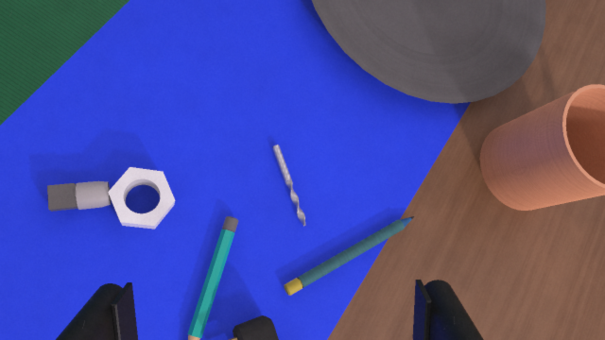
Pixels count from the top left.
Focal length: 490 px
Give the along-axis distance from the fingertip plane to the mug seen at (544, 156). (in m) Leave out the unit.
0.221

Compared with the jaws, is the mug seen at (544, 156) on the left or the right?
right

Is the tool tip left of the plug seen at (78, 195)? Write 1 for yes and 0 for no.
0

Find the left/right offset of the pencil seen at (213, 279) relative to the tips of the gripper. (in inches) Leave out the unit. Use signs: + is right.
-2.1

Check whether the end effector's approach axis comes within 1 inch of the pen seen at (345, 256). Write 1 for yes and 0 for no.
0

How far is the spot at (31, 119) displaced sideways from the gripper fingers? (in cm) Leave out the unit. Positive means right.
-18.3

